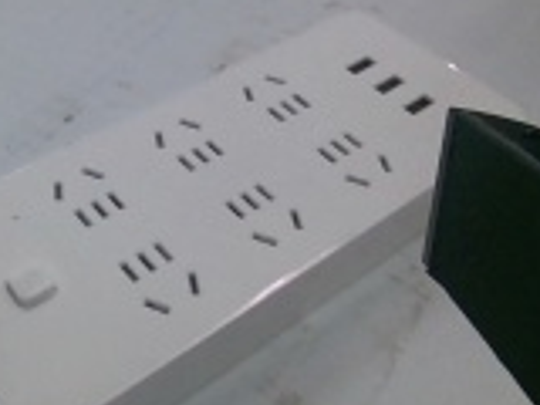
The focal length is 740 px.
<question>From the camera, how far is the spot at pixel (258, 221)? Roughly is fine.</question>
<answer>0.24 meters from the camera.</answer>
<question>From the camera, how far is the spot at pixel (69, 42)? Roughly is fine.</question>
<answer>0.33 meters from the camera.</answer>
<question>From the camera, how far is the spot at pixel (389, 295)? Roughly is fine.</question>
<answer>0.27 meters from the camera.</answer>
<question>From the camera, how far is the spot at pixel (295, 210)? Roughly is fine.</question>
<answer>0.24 meters from the camera.</answer>
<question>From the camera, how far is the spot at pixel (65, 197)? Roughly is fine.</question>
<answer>0.23 meters from the camera.</answer>
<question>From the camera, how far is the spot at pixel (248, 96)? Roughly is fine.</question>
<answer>0.28 meters from the camera.</answer>
